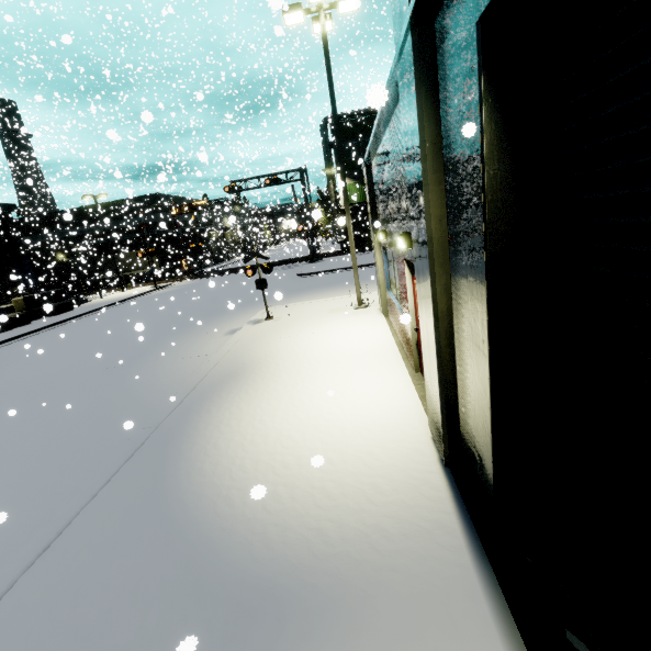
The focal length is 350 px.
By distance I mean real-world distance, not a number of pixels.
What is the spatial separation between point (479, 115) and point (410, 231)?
3404 mm

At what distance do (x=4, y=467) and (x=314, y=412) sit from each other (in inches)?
243

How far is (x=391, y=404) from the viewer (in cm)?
630

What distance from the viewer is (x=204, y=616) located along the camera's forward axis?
3.19m

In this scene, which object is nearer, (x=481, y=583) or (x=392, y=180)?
(x=481, y=583)

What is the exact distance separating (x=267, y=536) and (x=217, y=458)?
191 cm

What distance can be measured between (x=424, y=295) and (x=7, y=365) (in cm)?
1827

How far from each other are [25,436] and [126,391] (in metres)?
2.30

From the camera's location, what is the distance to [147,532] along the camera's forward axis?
4.24m

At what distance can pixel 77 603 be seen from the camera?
3.50 metres

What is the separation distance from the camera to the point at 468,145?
2.84 meters

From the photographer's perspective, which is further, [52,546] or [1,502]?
[1,502]

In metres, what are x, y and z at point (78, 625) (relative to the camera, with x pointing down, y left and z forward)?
(2.81, 2.31, 3.28)

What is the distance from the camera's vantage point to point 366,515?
13.2ft

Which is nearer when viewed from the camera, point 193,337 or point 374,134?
point 374,134

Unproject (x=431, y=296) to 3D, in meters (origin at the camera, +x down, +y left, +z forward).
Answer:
(-0.32, -1.20, 3.98)

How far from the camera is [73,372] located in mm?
12208

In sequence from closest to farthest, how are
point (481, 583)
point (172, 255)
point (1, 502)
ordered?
point (481, 583)
point (1, 502)
point (172, 255)

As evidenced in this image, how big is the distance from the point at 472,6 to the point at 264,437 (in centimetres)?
573

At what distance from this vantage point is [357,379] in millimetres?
7508

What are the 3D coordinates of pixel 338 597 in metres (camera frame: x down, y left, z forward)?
(2.45, -0.12, 3.18)

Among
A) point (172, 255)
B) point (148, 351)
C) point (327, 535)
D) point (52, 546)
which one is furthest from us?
point (172, 255)

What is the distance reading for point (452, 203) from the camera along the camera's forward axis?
3.44m
